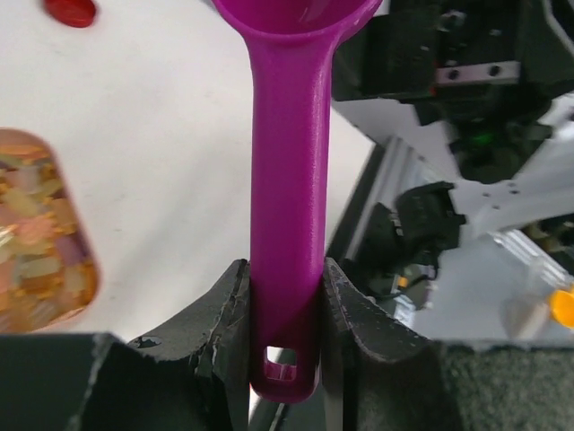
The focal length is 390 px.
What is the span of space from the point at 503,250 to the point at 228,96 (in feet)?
1.973

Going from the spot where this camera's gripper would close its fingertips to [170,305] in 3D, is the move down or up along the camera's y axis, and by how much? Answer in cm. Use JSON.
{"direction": "down", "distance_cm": 7.1}

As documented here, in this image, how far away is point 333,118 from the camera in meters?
0.702

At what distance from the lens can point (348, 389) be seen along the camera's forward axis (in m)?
0.067

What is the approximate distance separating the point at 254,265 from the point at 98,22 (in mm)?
551

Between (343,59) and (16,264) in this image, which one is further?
(16,264)

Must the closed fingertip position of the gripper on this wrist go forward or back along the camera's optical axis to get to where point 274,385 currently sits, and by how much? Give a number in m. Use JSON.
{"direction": "back", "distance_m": 0.031}

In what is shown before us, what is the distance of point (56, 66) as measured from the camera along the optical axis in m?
0.463

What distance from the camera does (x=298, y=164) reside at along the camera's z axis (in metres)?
0.117

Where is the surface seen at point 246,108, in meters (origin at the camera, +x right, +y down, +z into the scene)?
(-0.062, -0.163, 0.596)

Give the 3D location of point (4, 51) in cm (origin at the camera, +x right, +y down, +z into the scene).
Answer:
(-31.7, -18.4, 43.7)

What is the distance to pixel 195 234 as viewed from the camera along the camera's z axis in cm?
44.6

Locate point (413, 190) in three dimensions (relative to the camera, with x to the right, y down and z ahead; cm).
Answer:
(16.0, -3.1, 49.1)

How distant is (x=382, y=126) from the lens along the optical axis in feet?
2.397

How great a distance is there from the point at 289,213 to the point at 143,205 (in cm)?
35.2

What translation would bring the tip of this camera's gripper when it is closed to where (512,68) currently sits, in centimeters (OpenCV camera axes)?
(11.8, -9.7, 5.2)

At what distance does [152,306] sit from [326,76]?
0.330 m

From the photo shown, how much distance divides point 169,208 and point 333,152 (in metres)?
0.313

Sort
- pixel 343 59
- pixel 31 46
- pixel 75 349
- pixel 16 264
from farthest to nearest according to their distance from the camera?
1. pixel 31 46
2. pixel 16 264
3. pixel 343 59
4. pixel 75 349

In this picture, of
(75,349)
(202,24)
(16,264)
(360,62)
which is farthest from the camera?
(202,24)

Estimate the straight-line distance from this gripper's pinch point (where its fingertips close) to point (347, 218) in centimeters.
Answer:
45.3

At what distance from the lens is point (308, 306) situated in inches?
4.72

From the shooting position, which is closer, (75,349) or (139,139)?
(75,349)

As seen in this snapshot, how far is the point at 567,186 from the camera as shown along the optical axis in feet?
1.372

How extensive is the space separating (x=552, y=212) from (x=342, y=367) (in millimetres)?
476

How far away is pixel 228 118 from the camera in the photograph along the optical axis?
1.856 feet

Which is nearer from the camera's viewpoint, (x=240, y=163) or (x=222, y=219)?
(x=222, y=219)
